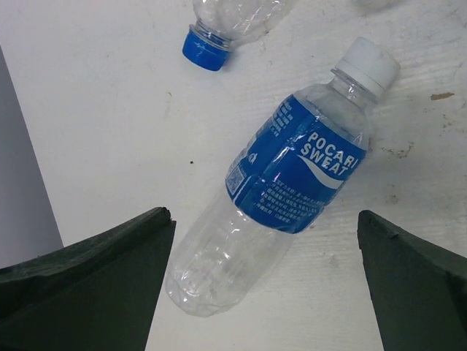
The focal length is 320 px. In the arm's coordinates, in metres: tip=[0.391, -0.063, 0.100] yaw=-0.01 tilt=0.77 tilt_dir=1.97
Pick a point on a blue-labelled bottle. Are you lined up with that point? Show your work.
Blue-labelled bottle: pixel (295, 164)
Spot straight below the gripper: (285, 199)
Gap right in the image ≈ 0.007 m
Gap up in the image ≈ 0.021 m
Image right, in the arm's axes = (cos(yaw), sin(yaw)) = (cos(-0.01), sin(-0.01)) = (1.000, -0.010)
Image up, in the arm's axes = (-sin(yaw), cos(yaw)) = (0.010, 1.000)
Move = gap right × image right + gap up × image up = 0.007 × (1.000, -0.010) + 0.021 × (0.010, 1.000) = (0.007, 0.021) m
Goal = tip + move = (0.391, -0.063) + (0.007, 0.021) = (0.398, -0.042) m
Distance to move = √(0.007² + 0.021²) = 0.022 m
Lined up (within 0.02 m)? 0.022 ≥ 0.02, so no
